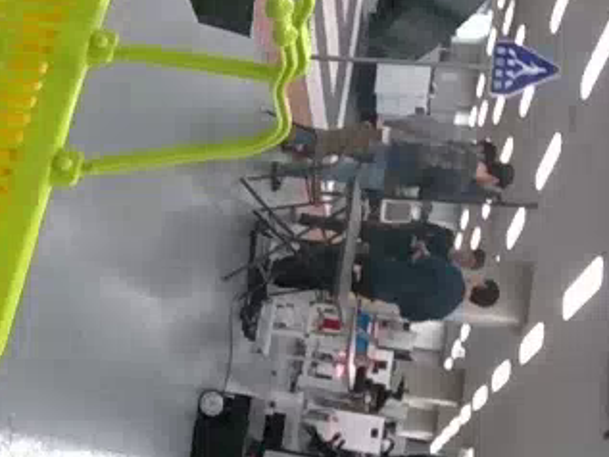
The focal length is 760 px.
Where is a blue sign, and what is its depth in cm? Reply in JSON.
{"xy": [519, 70], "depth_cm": 567.2}
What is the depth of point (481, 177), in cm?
536.6
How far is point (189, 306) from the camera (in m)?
4.093
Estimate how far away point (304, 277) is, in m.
5.807
